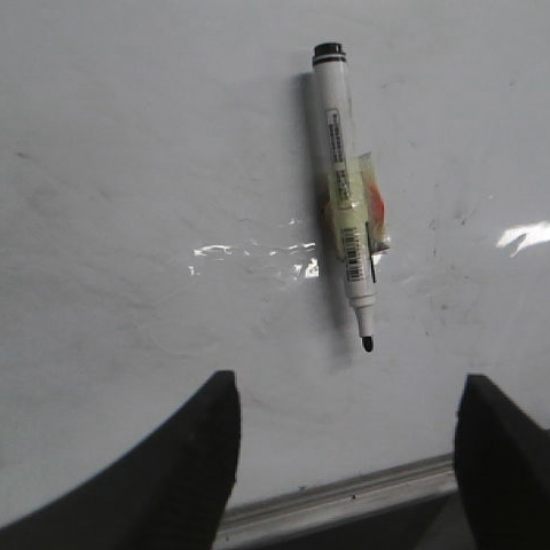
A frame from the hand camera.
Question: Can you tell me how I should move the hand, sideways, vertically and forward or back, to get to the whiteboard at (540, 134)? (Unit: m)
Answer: right by 0.099 metres, up by 0.026 metres, forward by 0.195 metres

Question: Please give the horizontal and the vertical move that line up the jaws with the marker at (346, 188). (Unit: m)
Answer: left by 0.001 metres, up by 0.012 metres

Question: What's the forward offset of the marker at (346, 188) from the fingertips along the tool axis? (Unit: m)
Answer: about 0.141 metres

